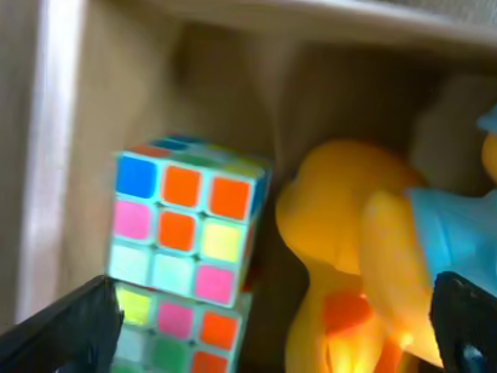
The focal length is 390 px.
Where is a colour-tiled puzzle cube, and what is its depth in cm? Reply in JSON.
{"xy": [194, 185], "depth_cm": 15.5}
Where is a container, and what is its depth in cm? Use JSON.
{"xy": [266, 66], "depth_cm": 20.0}
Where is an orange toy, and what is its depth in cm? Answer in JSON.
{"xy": [339, 343], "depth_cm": 14.2}
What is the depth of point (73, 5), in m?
0.109
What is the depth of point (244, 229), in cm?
15.6
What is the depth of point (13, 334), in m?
0.065
